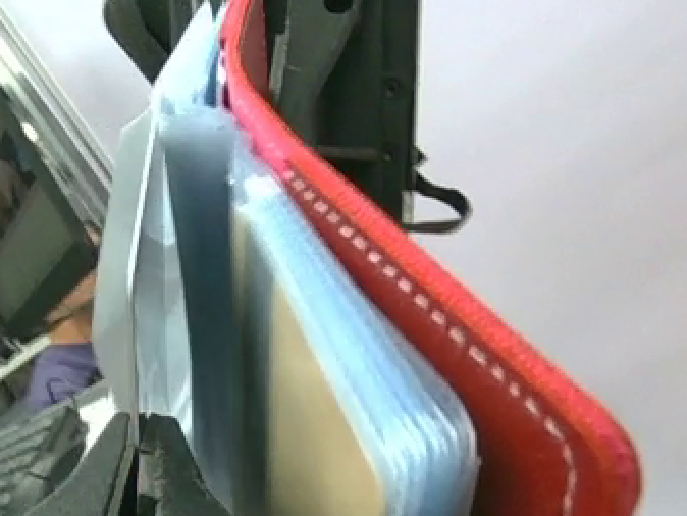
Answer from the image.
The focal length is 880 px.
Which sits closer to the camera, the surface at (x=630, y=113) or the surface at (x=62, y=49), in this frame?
The surface at (x=630, y=113)
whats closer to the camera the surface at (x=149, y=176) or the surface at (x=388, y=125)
The surface at (x=149, y=176)
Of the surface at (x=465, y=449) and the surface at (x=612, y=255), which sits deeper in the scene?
The surface at (x=612, y=255)
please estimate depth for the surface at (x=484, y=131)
67.4cm
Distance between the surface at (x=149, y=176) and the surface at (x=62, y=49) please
67.6cm
